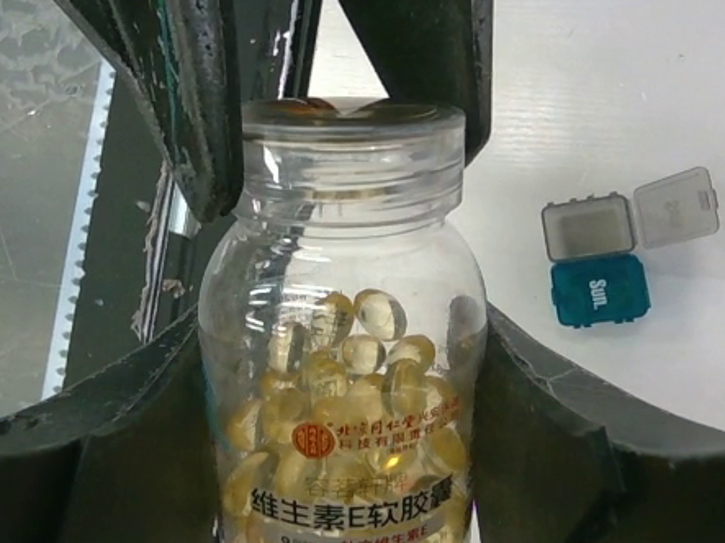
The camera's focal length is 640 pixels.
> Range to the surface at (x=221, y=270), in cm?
About 9.7 cm from the camera.
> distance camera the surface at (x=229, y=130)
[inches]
Roughly 3.5 in.
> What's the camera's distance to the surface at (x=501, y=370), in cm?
10.5 cm, roughly.
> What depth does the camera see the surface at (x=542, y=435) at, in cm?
8.3 cm, roughly.
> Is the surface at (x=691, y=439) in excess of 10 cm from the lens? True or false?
False.
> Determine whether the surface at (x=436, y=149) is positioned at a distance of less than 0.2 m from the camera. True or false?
True.
